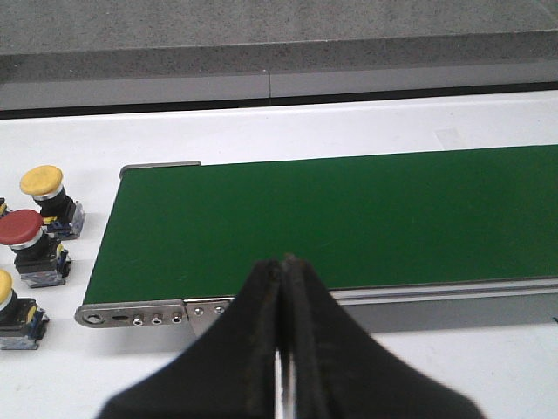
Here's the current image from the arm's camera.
**Please report the distance between the lens and pixel (36, 110). Answer in cm. Digits only.**
60.7

**How much more depth does pixel (153, 38) have than pixel (7, 299), in cm? Digits only.**
22.6

**Of pixel (76, 284) and pixel (530, 292), which is a longer way from the camera?**
pixel (76, 284)

**Find the distance between pixel (411, 214) and the camera. Answer in cm. Digits only.**
37.1

**What's the z-distance of pixel (4, 236) from the camera, in cm? Digits only.**
35.9

